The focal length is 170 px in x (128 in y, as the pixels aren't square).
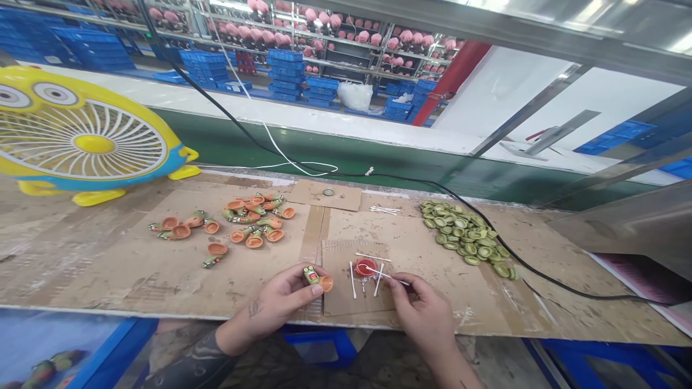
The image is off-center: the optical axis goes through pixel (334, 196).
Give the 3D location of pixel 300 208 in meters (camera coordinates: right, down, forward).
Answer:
(-0.088, 0.041, 0.432)

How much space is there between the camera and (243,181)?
0.480m

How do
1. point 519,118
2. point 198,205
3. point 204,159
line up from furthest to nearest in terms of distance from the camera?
1. point 519,118
2. point 204,159
3. point 198,205

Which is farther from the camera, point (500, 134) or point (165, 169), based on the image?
point (500, 134)

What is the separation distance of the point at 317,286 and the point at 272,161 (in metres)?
0.487

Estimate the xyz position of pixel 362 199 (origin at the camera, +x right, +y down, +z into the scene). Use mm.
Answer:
(80, 13, 494)

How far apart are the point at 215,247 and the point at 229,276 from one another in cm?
7.4

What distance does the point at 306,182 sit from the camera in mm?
498

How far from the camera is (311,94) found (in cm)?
287.8

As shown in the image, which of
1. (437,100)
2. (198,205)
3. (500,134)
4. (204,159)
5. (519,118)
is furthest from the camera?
(437,100)

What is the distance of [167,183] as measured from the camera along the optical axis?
1.447 feet

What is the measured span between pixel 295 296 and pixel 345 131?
0.880 m

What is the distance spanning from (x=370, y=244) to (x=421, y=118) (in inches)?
73.25

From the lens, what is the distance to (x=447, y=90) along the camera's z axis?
1471mm

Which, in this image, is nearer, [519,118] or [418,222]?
[418,222]

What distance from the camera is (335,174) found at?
0.579 meters

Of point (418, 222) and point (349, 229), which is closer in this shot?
point (349, 229)

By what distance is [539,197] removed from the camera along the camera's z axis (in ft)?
2.207

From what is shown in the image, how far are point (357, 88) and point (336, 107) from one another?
509 millimetres

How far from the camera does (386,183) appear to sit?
57.8 centimetres

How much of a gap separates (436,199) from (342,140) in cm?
51.9

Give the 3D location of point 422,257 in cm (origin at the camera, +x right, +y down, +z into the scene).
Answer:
(19.9, 18.4, 38.4)

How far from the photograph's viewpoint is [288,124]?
811 mm
